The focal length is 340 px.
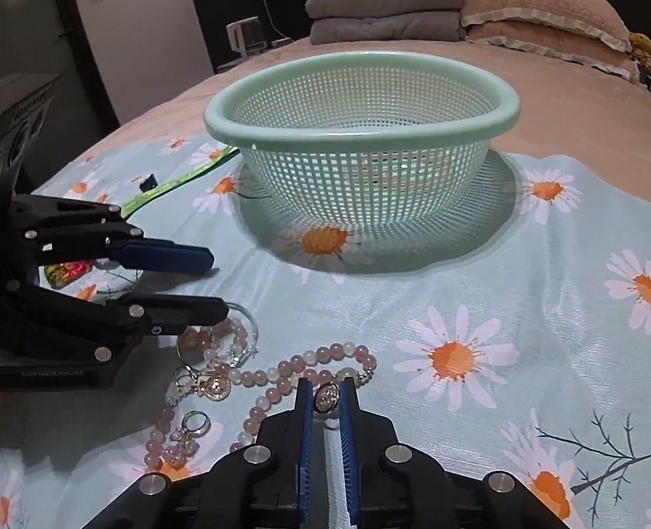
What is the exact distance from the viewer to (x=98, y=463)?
0.366 feet

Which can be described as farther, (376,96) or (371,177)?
(376,96)

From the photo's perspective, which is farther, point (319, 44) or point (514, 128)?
point (319, 44)

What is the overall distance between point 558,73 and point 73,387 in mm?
954

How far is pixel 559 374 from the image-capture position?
0.117 m

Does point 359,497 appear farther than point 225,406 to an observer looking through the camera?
No

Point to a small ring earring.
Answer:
(195, 423)

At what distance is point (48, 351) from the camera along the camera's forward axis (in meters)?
0.092

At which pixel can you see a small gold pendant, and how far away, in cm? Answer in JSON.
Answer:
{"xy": [326, 397], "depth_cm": 13.1}

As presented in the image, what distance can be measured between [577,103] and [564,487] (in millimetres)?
558

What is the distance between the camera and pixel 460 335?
14.4 cm

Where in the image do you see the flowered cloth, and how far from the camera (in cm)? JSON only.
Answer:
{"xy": [568, 335], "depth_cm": 12.9}

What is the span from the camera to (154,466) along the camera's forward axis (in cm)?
11.1

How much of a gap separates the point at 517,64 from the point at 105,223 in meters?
0.869

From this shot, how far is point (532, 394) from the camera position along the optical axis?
0.377 ft

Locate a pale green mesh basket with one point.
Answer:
[364, 98]

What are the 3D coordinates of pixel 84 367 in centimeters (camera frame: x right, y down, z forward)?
(-8.8, 3.5, 9.7)

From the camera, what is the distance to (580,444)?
9.3cm

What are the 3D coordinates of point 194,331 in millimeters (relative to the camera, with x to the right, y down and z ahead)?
(-69, 34, 168)

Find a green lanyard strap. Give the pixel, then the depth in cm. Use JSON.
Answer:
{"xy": [187, 178], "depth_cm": 29.7}

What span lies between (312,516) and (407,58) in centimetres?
32.8

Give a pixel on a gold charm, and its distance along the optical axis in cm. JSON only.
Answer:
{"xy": [214, 389], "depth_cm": 14.1}

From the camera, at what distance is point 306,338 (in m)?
0.157
